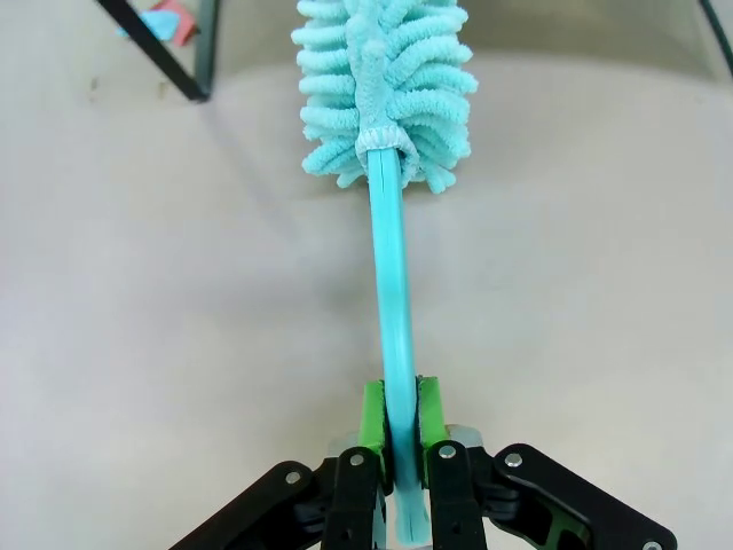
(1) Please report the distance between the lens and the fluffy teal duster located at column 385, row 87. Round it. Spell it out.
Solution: Thirteen centimetres.
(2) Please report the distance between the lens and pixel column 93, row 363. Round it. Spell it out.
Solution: Twenty centimetres.
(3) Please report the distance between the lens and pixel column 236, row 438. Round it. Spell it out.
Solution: Twenty centimetres.
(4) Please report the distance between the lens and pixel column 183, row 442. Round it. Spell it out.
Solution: Twenty centimetres.
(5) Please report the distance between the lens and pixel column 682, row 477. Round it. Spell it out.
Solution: Twenty centimetres.
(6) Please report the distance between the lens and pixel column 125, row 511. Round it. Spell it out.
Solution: Twenty centimetres.
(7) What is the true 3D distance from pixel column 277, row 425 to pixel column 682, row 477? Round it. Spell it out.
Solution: Twenty-seven centimetres.
